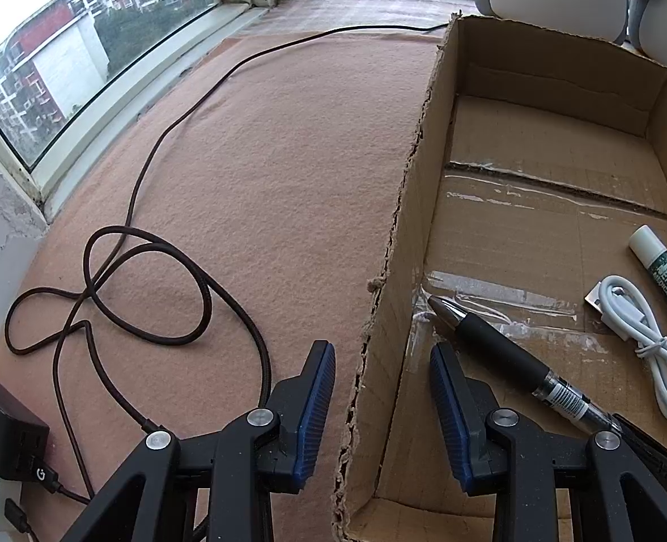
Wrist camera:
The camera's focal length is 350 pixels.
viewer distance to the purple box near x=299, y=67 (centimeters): not in the image
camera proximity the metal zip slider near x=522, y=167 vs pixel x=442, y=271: not found
